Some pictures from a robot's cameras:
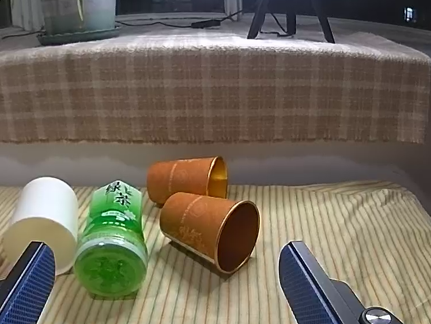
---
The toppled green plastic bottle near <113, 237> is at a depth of 0.29 m.
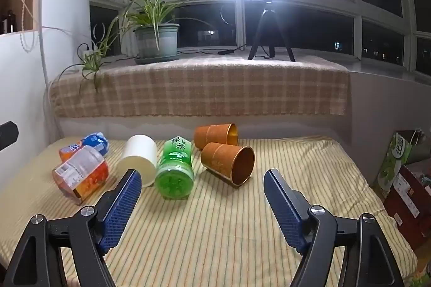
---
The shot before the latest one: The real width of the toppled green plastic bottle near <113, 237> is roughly 0.06 m.
